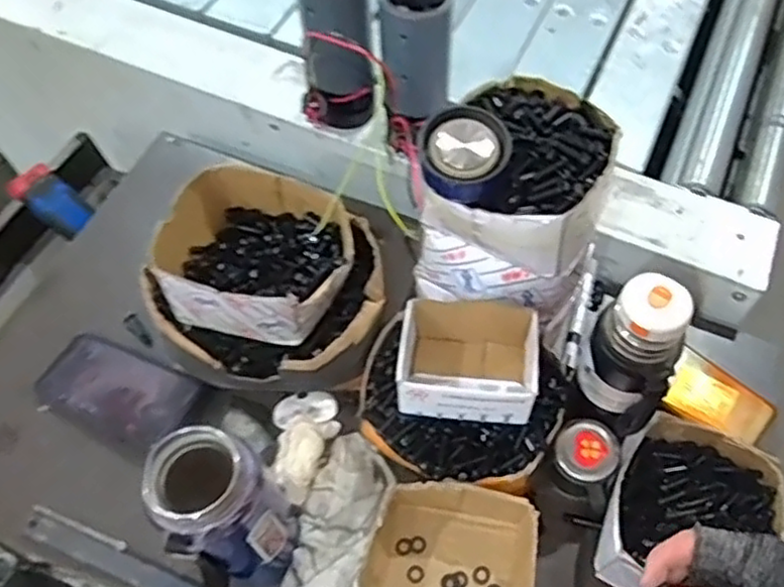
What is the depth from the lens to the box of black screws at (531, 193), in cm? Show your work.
Edge pixels: (541, 79), (542, 323)
True size across the view ~ 22.2 cm
Size in the image = sqrt((542 - 541)**2 + (323 - 79)**2) = 244 px
Focal length ~ 700 px
Distance from the camera = focal length * true size / size in the image = 700 * 22.2 / 244 = 63.7 cm
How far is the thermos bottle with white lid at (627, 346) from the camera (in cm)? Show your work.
Edge pixels: (669, 277), (597, 421)
True size across the view ~ 14.0 cm
Size in the image = sqrt((669 - 597)**2 + (421 - 277)**2) = 161 px
Distance from the camera = focal length * true size / size in the image = 700 * 14.0 / 161 = 60.9 cm
